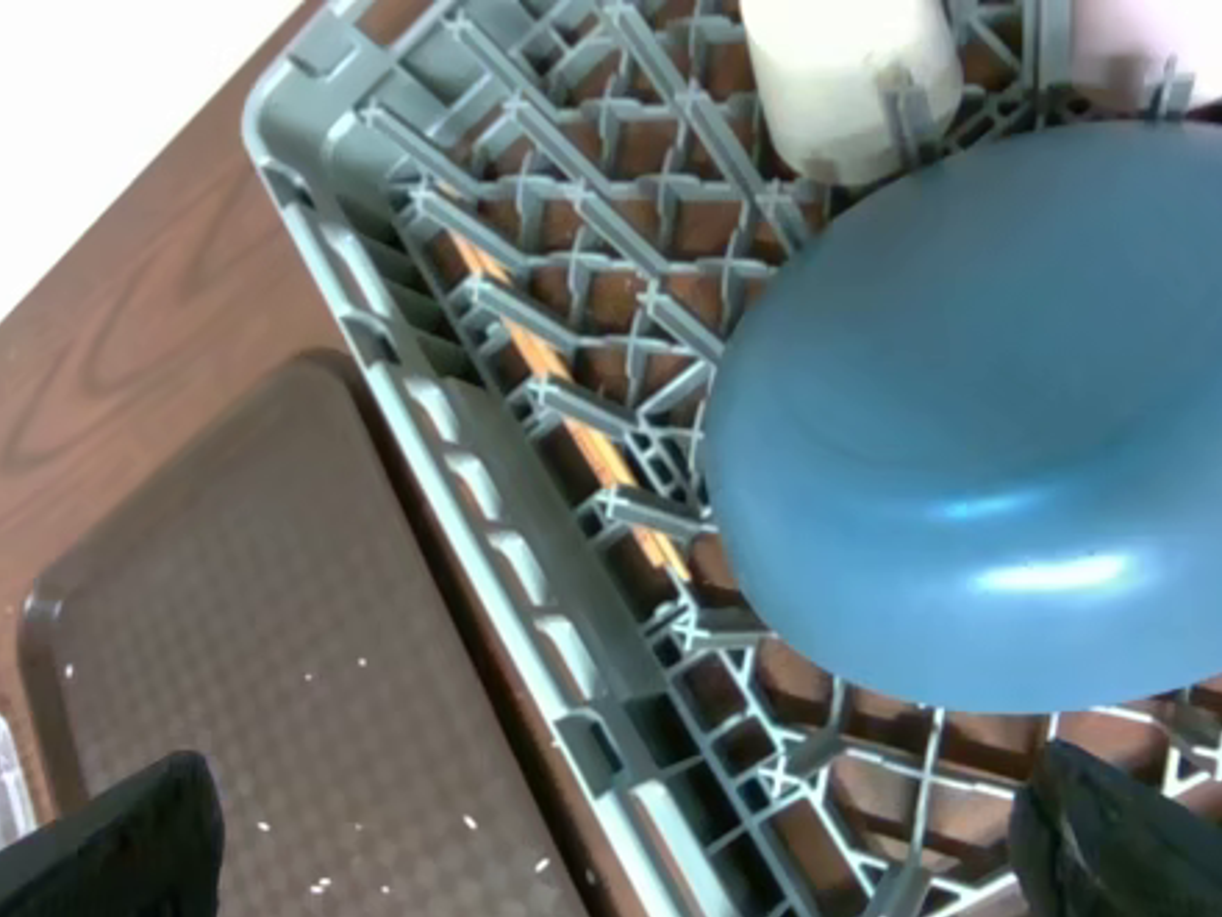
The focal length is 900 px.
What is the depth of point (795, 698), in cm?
37.0
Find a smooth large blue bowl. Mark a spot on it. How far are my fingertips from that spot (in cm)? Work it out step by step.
Where the fingertips would meet: pixel (601, 827), depth ≈ 9.5 cm
Smooth large blue bowl: pixel (1084, 426), depth ≈ 22.5 cm
Forward = object depth - fingertip depth = 22.5 - 9.5 = 13.0 cm
Right of the fingertips ≈ 12.1 cm
Down from the fingertips ≈ -5.2 cm
Straight-line distance = sqrt(forward^2 + right^2 + down^2) = sqrt(13.0^2 + 12.1^2 + (-5.2)^2) = 18.5 cm
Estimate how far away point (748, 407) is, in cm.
28.0
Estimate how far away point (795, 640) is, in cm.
28.2
